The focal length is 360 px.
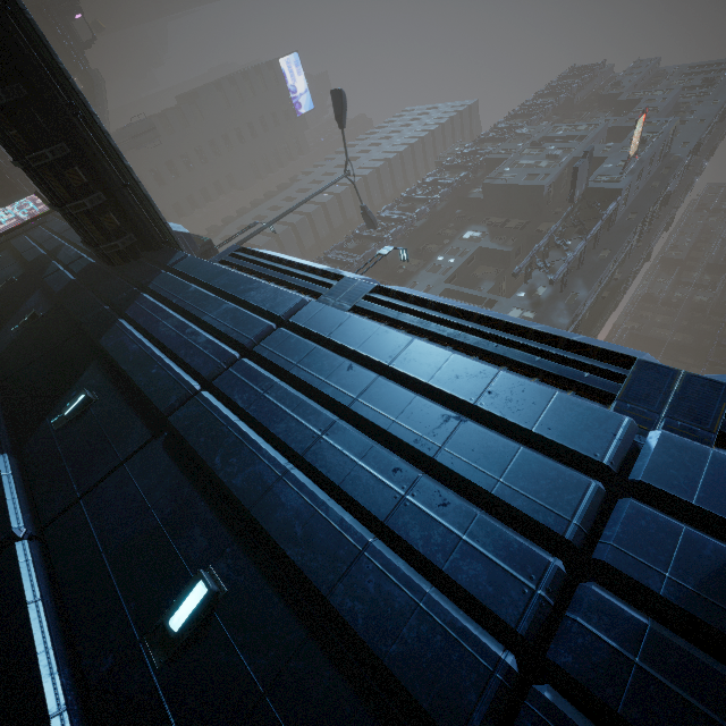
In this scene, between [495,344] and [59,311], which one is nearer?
[495,344]

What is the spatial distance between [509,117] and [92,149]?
55.0 metres

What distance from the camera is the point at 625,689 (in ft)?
8.86

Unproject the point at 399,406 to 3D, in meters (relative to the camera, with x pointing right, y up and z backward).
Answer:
(0.51, -0.61, -5.07)

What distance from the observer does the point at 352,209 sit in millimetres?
55625

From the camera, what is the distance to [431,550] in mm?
3695

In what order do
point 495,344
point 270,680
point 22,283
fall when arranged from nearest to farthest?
point 270,680, point 495,344, point 22,283

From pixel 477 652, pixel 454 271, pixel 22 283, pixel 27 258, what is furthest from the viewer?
pixel 454 271

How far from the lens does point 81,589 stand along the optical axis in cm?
465

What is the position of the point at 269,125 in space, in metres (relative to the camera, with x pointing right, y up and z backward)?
(-18.84, 47.83, -73.06)

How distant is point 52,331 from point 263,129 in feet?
256

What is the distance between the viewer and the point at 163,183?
63.9 meters

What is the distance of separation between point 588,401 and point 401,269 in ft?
101

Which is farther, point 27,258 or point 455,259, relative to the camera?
point 455,259

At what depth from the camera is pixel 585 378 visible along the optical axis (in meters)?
5.12

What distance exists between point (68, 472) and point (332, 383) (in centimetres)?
485

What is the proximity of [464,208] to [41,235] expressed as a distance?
117ft

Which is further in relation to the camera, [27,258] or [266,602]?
[27,258]

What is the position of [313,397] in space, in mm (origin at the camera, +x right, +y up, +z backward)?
(-804, -564, -5918)

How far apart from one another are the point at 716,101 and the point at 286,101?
68760 mm

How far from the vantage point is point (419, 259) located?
3478 cm

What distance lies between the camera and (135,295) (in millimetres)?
10211

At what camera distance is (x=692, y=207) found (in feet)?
243
